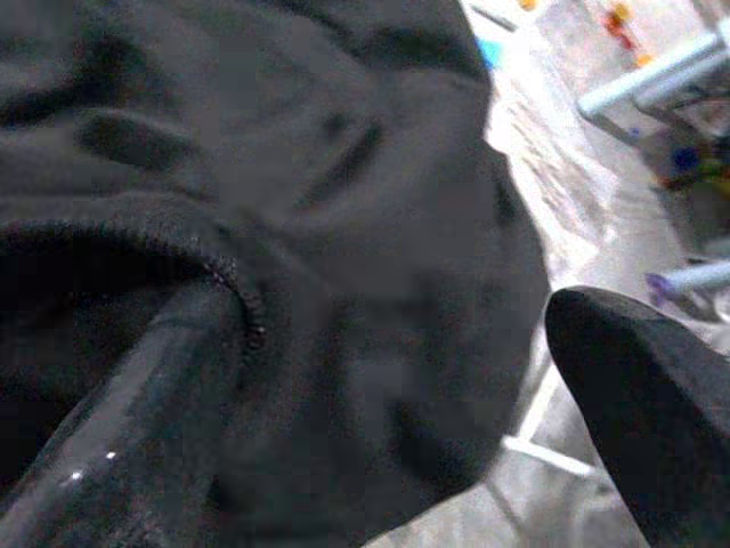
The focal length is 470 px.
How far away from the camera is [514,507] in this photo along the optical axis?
94.6cm

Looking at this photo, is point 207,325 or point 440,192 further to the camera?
point 440,192

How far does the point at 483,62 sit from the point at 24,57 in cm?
20.0

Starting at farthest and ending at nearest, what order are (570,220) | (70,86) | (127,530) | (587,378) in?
(570,220)
(70,86)
(587,378)
(127,530)

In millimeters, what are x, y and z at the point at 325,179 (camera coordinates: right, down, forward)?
(-16, -38, 184)

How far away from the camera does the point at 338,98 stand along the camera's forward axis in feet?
0.70

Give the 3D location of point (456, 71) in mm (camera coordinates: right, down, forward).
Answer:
(49, -108, 242)

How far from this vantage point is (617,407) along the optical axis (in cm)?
7.6

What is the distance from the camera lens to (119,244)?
0.311ft

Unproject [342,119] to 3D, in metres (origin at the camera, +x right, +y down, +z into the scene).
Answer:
(-0.010, -0.070, 0.208)

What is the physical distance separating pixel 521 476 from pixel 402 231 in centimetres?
96.0

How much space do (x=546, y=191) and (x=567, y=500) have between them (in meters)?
0.74

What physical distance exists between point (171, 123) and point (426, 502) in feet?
0.59

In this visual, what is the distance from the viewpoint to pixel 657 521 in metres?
0.07

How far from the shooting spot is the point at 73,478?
0.05 m

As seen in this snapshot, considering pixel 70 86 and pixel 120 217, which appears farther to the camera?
pixel 70 86

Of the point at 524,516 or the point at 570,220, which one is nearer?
the point at 524,516

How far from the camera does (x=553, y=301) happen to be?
100 mm

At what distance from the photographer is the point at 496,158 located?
26.4 centimetres

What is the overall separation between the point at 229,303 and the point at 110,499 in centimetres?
3.7

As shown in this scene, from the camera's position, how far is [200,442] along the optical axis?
2.80 inches

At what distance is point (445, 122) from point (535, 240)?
10.3cm

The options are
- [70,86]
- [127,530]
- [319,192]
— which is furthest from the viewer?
[319,192]
